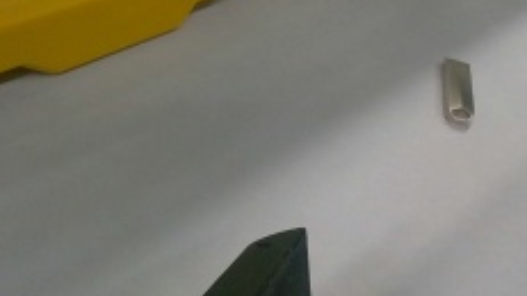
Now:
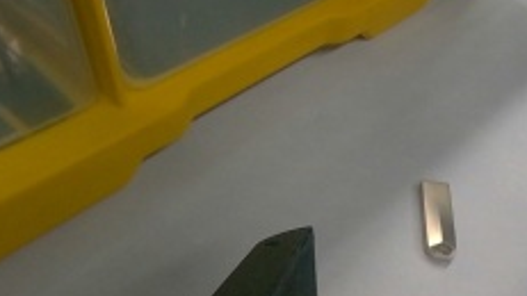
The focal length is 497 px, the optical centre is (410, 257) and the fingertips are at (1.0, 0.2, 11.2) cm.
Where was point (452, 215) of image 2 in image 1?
[472, 89]
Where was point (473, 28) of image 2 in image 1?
out of view
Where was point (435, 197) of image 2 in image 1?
[456, 73]
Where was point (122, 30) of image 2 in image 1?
out of view
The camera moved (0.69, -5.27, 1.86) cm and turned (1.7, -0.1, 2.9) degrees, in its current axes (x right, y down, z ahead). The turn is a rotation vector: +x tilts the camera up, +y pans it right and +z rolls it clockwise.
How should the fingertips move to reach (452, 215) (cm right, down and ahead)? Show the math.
Match in image 1: (472, 89)
Lens distortion: small
Without the rotation = (472, 89) rotated by (-1.7, 0.1, -2.9) degrees = (464, 102)
Parallax in y = 102 - 215 = -113 px
Pixels from centre = 102 - 257 = -155 px
Depth = (focal length · move down - pixels from centre · move ahead) / parallax = (497 · (-5.27) - (-155) · 1.86) / (-113) = (-2619.19 - (-288.3)) / (-113) = -2330.89 / (-113) = 20.6 cm
Right of the camera = (x - centre x) · depth / focal length = (452 - 410) · 20.6 / 497 = 1.7 cm
Down from the camera = (y - centre y) · depth / focal length = (215 - 257) · 20.6 / 497 = -1.7 cm
Offset = (right, down, depth) - fingertips = (1.7, -1.7, 20.6) - (1.0, 0.2, 11.2) = (0.7, -1.9, 9.4) cm
Between the fingers? no
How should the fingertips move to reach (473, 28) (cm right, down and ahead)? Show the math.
Match in image 1: out of view, so can't triangulate
Estimated depth ≈ 28.8 cm
Right of the camera = (x - centre x) · depth / focal length = (473 - 410) · 28.8 / 497 = 3.7 cm
Down from the camera = (y - centre y) · depth / focal length = (28 - 257) · 28.8 / 497 = -13.3 cm
Offset = (right, down, depth) - fingertips = (3.7, -13.3, 28.8) - (1.0, 0.2, 11.2) = (2.7, -13.5, 17.6) cm
Between the fingers? no
